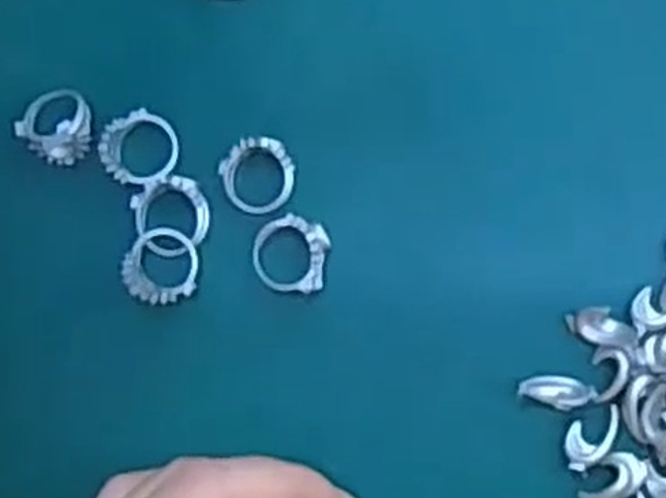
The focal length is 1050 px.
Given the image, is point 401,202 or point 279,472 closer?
point 279,472

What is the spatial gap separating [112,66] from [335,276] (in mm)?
93

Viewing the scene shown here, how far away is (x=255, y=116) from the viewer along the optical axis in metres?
0.313

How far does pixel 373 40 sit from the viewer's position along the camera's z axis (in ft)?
1.030

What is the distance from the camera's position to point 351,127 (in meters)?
0.312

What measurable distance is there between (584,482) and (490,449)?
1.07 inches

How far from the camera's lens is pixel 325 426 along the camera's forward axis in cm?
30.5

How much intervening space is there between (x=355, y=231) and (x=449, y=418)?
0.061 m

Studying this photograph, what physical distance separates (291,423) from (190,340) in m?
0.039

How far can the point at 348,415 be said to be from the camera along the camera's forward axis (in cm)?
30.4

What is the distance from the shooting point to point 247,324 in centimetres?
31.0

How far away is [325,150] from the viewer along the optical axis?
0.312 m

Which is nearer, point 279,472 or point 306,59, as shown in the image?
point 279,472

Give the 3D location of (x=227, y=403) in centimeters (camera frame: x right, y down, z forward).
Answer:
(-3.1, 4.5, 31.1)

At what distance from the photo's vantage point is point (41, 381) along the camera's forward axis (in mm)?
325

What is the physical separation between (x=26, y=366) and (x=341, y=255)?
0.103 m

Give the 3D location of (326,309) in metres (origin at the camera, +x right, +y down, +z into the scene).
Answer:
(-0.002, 0.018, 0.307)

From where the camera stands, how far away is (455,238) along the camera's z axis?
0.305 metres

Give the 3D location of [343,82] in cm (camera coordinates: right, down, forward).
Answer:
(0.3, -4.9, 31.4)

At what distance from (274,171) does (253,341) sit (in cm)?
5.0
